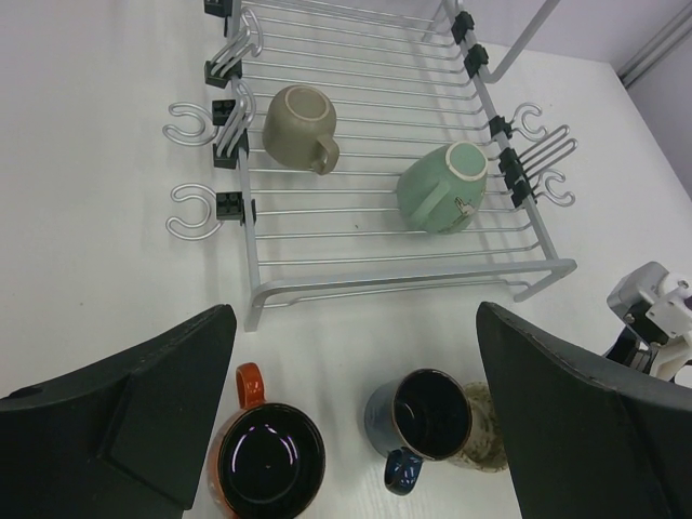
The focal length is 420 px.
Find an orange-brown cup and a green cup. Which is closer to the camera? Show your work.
Orange-brown cup: pixel (265, 465), depth ≈ 31.4 cm
Green cup: pixel (440, 191), depth ≈ 38.1 cm
Depths: 31.4 < 38.1
Closer to the camera: orange-brown cup
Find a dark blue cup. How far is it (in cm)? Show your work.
Position in the image: (418, 413)
Endpoints: (375, 448), (469, 406)
Apparent size = √((469 − 375)² + (448 − 406)²) = 103 px
Actual size ≈ 8.1 cm
Depth = focal length × actual size ÷ apparent size = 420 × 8.1 ÷ 103 = 33.0 cm
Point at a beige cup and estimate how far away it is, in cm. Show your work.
Position in the image: (301, 116)
Endpoints: (295, 167), (313, 87)
Apparent size = √((313 − 295)² + (167 − 87)²) = 82 px
Actual size ≈ 7.3 cm
Depth = focal length × actual size ÷ apparent size = 420 × 7.3 ÷ 82 = 37.4 cm
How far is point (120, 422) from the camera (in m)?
0.080
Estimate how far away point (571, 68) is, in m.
0.727
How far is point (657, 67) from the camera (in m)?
0.755
